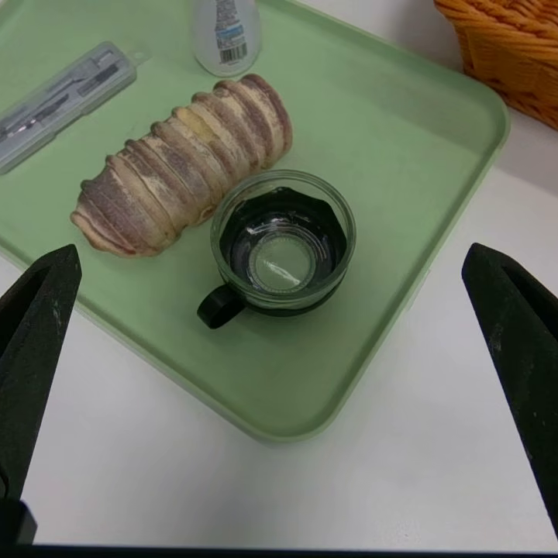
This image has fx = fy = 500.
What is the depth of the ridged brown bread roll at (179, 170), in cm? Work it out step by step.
Actual size ≈ 14.4 cm
Edges: (86, 237), (280, 99)
Size in the image = √((280 - 86)² + (237 - 99)²) = 238 px
Distance from the camera = focal length · actual size / size in the image = 500 · 14.4 / 238 = 30.3 cm
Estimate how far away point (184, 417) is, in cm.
29.1
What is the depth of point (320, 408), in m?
0.283
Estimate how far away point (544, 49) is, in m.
0.245
